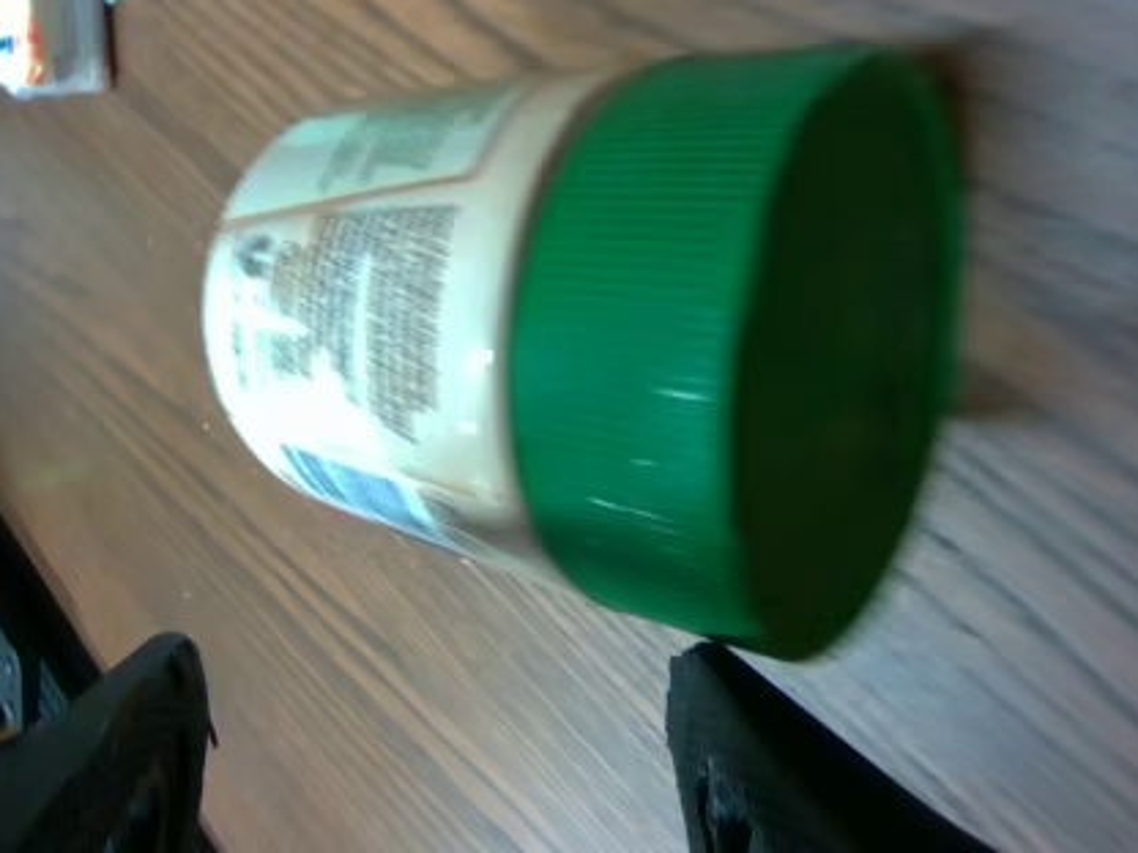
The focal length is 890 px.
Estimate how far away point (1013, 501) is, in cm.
11.7
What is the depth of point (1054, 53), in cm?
10.2
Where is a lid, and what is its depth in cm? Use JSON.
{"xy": [729, 337], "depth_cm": 7.0}
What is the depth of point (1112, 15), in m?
0.097
